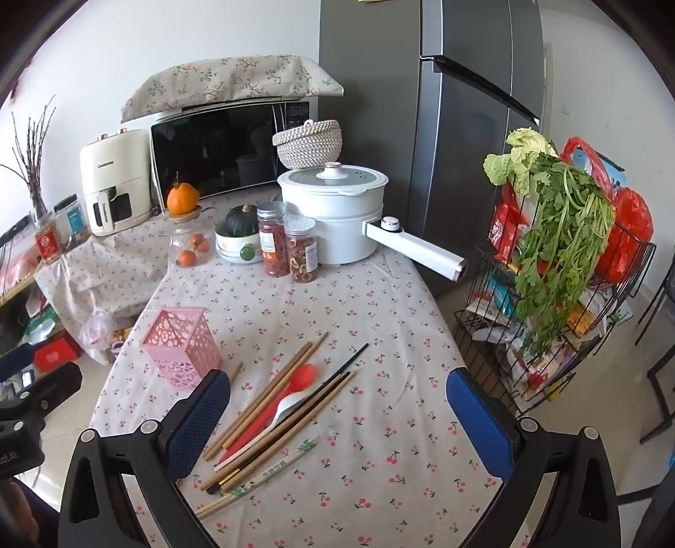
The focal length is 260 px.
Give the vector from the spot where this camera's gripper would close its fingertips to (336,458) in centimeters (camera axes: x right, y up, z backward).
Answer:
(-0.5, -14.8, -12.8)

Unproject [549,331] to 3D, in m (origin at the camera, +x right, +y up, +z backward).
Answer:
(0.292, -0.048, -0.274)

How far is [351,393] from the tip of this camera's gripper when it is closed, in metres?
0.221

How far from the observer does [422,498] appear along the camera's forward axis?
0.207 meters

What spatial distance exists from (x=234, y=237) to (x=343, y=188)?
26.9 cm

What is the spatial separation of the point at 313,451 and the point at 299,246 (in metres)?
0.341

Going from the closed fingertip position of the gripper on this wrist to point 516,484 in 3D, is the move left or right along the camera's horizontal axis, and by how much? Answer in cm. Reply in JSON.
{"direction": "right", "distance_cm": 4.3}

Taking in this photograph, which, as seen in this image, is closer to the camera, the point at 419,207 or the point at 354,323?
the point at 354,323

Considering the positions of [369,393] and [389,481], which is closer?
[389,481]

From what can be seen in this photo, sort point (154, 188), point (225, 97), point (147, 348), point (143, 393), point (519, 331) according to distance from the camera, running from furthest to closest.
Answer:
point (154, 188) > point (225, 97) > point (519, 331) > point (143, 393) > point (147, 348)

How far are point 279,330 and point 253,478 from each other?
24.1 centimetres

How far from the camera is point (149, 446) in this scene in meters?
0.053

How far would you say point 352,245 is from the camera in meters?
0.522

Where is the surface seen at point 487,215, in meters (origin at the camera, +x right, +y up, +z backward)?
(0.567, 0.313, -0.849)

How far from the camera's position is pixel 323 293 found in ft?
1.617

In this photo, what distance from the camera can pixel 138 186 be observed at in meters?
0.526

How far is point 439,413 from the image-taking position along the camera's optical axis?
29.6cm

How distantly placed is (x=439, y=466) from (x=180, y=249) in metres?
0.655

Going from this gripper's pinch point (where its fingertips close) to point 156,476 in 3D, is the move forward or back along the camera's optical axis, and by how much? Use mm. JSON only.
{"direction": "back", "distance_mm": 86}

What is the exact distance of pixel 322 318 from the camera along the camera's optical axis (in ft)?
1.448

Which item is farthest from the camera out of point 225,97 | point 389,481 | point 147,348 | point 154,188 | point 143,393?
point 154,188

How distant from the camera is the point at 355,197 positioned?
1.483 ft

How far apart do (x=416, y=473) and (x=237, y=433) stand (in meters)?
0.216

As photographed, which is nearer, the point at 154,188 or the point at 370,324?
the point at 370,324

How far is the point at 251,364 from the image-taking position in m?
0.360

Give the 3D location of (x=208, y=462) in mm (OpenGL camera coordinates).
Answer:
(-157, -198, -236)

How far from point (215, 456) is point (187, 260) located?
46.0cm
